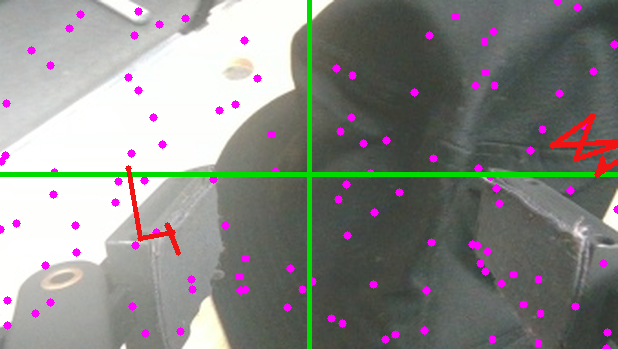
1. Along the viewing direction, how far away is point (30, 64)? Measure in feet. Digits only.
4
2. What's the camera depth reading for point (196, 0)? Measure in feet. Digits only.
5
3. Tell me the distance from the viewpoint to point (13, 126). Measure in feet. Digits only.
4
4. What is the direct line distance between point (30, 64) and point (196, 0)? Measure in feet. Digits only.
2
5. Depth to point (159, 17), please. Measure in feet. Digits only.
5
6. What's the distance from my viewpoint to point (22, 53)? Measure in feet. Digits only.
5
